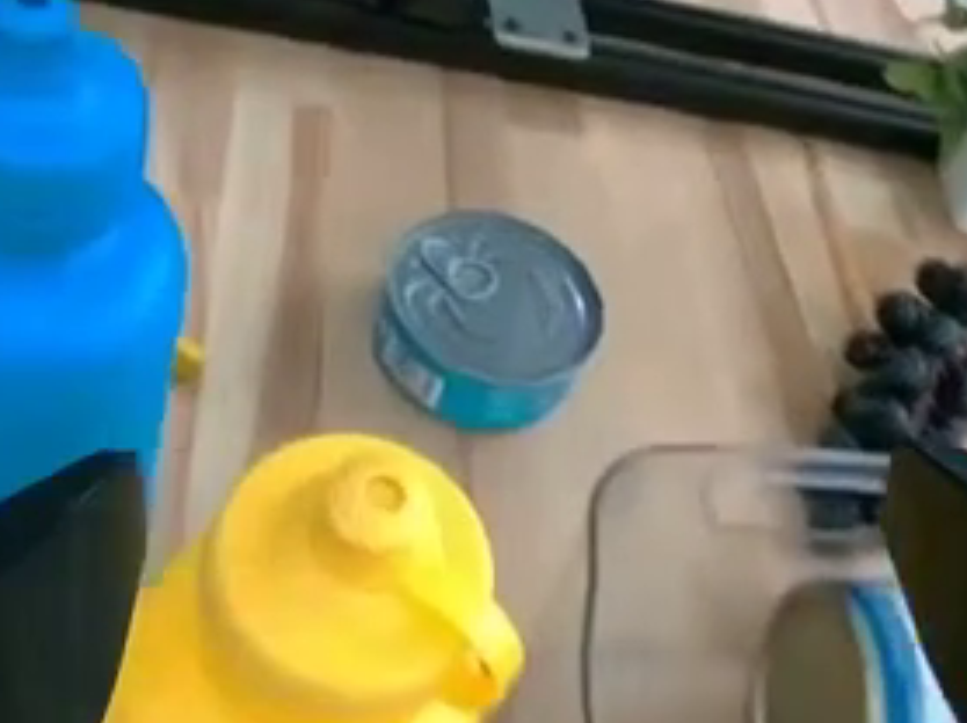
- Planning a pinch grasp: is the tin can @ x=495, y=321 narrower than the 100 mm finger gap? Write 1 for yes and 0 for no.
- 1
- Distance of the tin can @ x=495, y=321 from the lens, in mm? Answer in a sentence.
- The tin can @ x=495, y=321 sits 424 mm from the camera.
